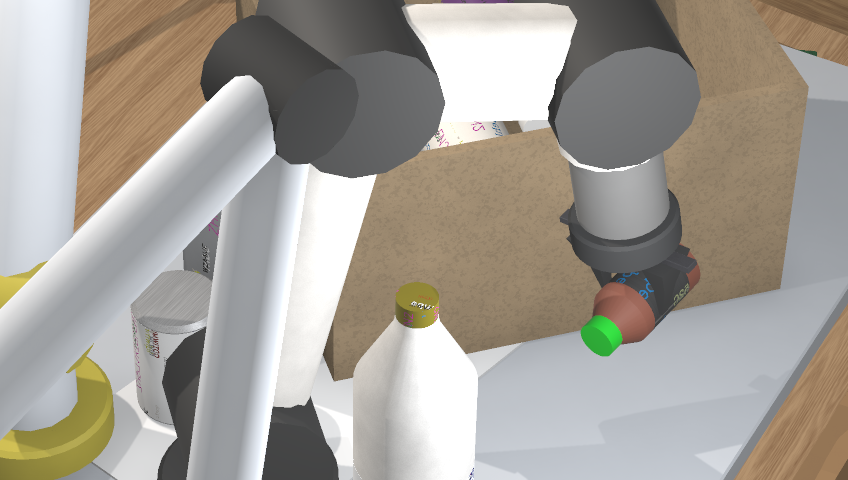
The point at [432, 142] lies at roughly 2.21 m from the camera.
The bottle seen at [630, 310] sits 2.03 m from the camera.
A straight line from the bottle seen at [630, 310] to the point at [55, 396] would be 0.46 m long.
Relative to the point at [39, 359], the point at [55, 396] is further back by 0.74 m.
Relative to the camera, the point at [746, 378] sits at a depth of 2.22 m.
